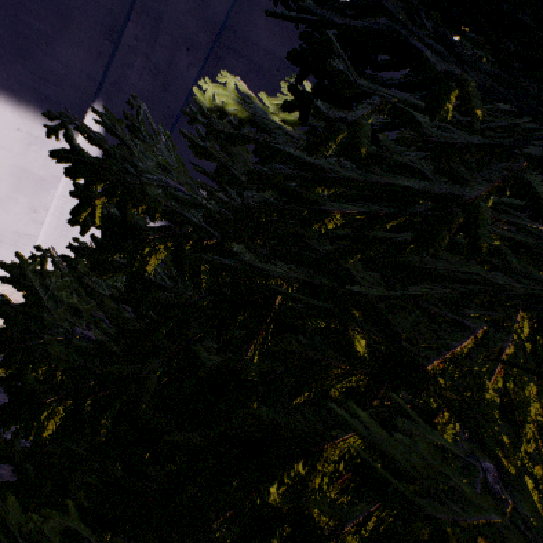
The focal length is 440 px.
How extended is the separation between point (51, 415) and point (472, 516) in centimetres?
202

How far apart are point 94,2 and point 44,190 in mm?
2296

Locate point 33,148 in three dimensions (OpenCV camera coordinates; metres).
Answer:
(-3.00, -1.55, 5.23)

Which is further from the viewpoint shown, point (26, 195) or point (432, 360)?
point (26, 195)

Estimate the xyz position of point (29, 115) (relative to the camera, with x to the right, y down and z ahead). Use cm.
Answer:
(-294, -189, 503)

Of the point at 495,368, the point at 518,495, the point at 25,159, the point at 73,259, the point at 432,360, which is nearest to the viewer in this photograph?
the point at 518,495

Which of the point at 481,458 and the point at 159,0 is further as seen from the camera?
the point at 159,0

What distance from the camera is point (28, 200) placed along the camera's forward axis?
5.52m

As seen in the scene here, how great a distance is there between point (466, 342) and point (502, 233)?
0.48 metres

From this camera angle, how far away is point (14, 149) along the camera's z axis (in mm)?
5165

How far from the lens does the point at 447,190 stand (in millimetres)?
1539

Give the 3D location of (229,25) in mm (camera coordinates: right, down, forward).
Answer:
(-532, -2823, 5205)

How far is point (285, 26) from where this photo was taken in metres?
5.39

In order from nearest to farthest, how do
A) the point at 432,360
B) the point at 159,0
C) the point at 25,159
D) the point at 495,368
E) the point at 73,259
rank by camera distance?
the point at 432,360 → the point at 495,368 → the point at 73,259 → the point at 159,0 → the point at 25,159

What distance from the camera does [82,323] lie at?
256 cm

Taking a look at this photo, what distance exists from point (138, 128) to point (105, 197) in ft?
2.45

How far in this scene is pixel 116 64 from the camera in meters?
4.86

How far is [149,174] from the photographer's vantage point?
2121mm

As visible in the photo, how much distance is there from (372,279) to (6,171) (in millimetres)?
5441

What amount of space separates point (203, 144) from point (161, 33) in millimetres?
2923

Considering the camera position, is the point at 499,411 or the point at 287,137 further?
the point at 287,137

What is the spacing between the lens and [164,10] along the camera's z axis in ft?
15.6

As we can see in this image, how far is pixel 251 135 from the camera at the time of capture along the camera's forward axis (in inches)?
114
